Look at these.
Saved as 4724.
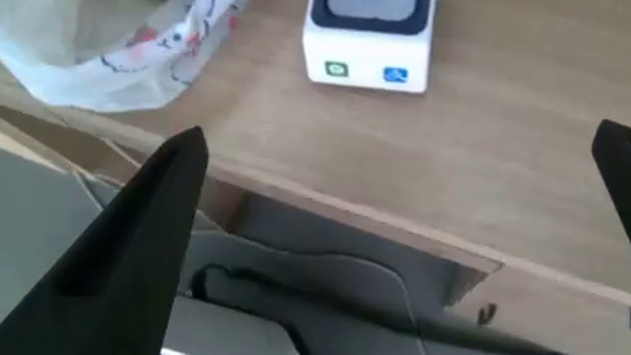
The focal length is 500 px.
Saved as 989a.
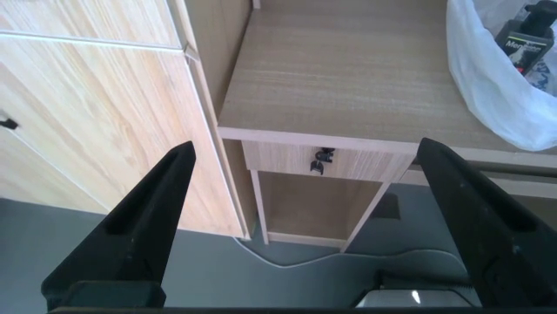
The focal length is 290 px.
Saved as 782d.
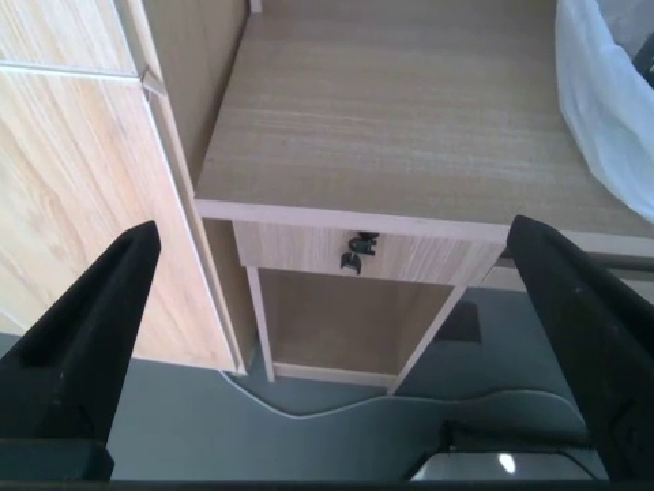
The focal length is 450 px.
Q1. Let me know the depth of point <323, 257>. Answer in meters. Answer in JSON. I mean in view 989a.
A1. {"answer_m": 1.060}

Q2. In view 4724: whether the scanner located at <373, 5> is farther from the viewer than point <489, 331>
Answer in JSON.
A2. {"answer": false}

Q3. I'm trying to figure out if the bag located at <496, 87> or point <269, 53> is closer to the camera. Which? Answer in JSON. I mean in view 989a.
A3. {"answer": "bag located at <496, 87>"}

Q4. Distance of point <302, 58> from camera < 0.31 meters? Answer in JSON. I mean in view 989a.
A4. {"answer": false}

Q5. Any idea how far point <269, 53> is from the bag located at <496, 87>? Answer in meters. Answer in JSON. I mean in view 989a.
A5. {"answer_m": 0.362}

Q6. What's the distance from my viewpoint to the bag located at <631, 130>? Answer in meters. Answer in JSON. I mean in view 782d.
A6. {"answer_m": 0.420}

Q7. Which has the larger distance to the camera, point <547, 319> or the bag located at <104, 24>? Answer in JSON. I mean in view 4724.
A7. {"answer": "point <547, 319>"}

